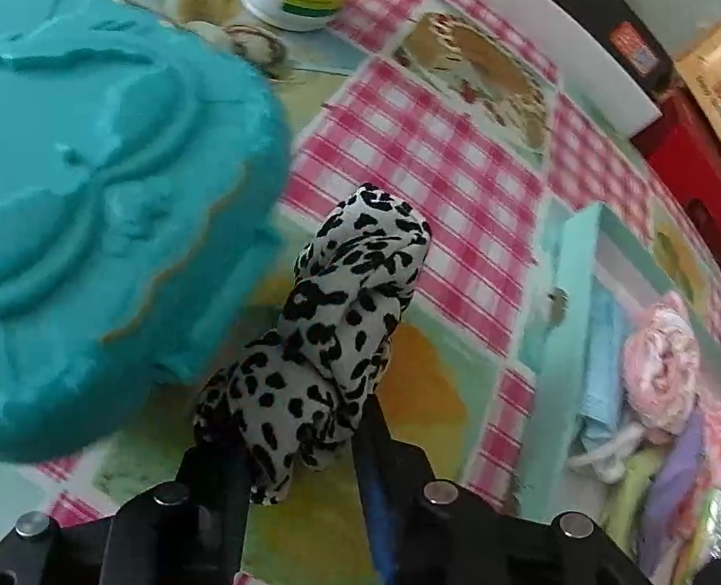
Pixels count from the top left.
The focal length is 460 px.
- So how far away from us is the spot at 358,328 in this picture? Tell me briefly.
- 100 millimetres from the camera.
- Quick one: the teal plastic case at pixel 35,258 nearer the lens than the spot at 631,497? Answer yes or no.
- Yes.
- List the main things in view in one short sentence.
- There is a teal plastic case, a piece of twisted fabric, an open box of colourful items, a white container at the top edge and black gripper jaws, all over a patterned tablecloth.
- Let me know whether the leopard-print scrunchie at pixel 339,332 is farther from the camera than 72 millimetres. Answer yes or no.
- Yes.
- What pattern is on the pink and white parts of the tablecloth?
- A gingham check
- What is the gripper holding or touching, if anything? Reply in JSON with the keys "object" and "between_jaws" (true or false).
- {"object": "twisted piece of spotted fabric", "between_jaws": true}
